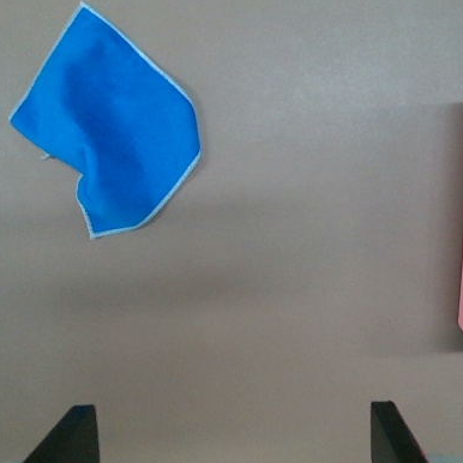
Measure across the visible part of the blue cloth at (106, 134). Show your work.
Real size ~ 21.5 cm
Endpoints: (39, 72), (171, 195)
Size in pixels = sqrt((171 - 39)**2 + (195 - 72)**2) = 180 px
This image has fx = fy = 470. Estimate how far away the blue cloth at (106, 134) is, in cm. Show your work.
Depth = focal length * real size / size in pixels = 470 * 21.5 / 180 = 56.1 cm
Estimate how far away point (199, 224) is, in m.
0.609
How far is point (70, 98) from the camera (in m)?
0.553
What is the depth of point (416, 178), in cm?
59.4
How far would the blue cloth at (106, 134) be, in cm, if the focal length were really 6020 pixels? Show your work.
Depth = focal length * real size / size in pixels = 6020 * 21.5 / 180 = 719.1 cm
